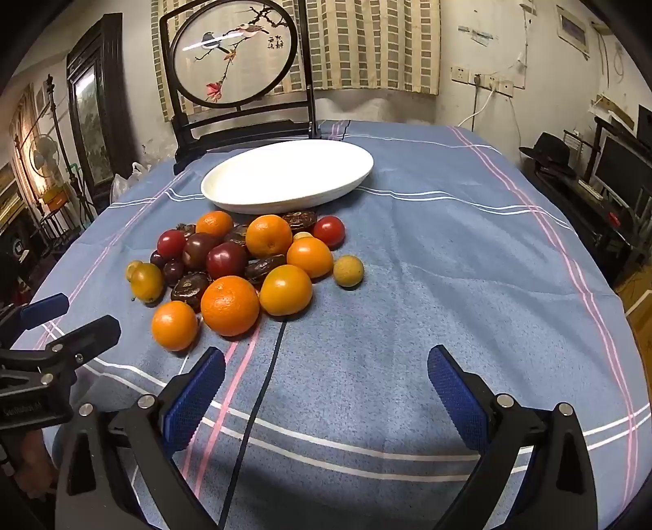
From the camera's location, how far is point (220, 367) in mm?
101

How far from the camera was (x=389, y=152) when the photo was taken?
1.461 ft

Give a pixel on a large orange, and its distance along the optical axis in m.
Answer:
[230, 306], 0.162 m

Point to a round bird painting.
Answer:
(236,61)

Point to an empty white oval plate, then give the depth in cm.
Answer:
(285,175), 37.9 cm

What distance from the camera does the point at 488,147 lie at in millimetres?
463

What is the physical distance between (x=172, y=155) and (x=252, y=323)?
4.220ft

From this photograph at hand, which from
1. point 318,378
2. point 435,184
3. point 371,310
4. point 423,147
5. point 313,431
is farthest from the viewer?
point 423,147

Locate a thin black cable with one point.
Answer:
(261,391)

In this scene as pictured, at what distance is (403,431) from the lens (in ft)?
0.400

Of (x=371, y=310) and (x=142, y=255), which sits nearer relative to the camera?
(x=371, y=310)

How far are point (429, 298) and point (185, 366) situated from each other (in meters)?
0.198

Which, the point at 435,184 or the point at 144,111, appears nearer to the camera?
the point at 435,184

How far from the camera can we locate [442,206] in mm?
289

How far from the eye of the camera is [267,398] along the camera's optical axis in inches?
5.59

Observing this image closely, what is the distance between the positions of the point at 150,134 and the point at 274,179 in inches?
59.99

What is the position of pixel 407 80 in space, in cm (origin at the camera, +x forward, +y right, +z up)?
(76.6, 33.2, 81.4)

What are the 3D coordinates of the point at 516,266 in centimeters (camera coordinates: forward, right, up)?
(20.8, 19.7, 1.2)

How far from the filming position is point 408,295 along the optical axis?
194 mm

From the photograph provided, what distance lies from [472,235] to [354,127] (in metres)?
0.516

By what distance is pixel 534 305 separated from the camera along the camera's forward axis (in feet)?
0.555
